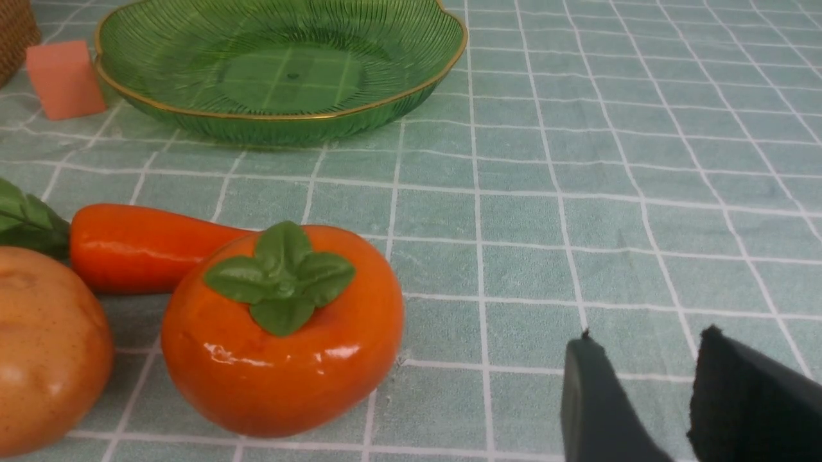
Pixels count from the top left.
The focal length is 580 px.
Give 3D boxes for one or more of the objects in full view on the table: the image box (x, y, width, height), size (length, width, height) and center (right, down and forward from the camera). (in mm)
orange persimmon: [161, 221, 243, 217]; [84, 70, 62]; [-45, 44, 224] mm

